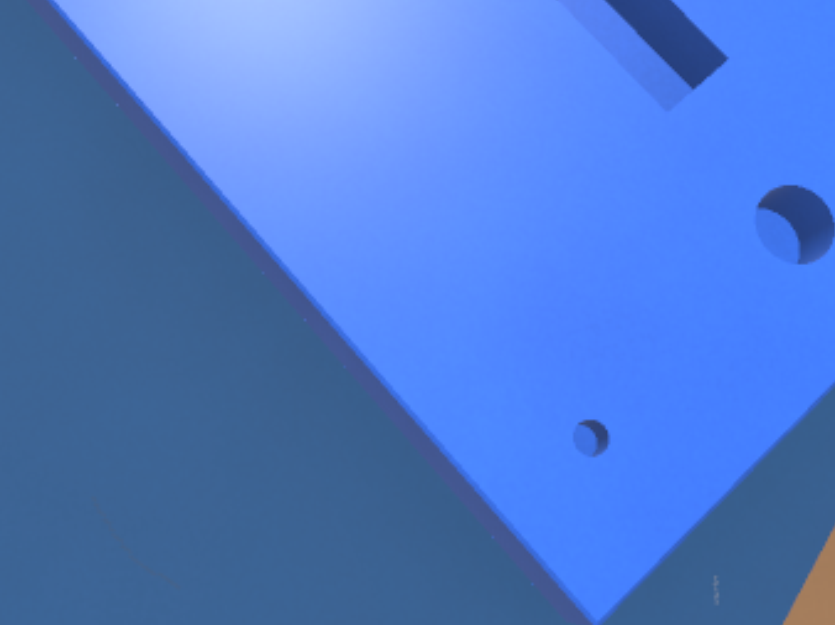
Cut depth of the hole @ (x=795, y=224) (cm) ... 1.0cm
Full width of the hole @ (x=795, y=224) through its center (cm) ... 1.0cm
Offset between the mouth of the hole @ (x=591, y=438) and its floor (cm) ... 0.5cm
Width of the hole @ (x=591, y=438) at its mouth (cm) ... 0.4cm
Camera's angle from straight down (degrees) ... 13°
